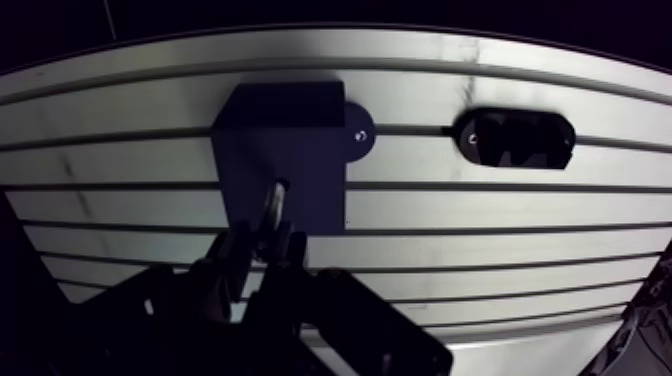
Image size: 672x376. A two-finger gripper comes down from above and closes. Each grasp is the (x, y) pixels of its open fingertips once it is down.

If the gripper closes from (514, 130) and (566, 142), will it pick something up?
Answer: No

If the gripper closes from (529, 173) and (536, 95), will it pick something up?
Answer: Yes

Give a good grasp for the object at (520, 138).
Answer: [[507, 96], [508, 170]]

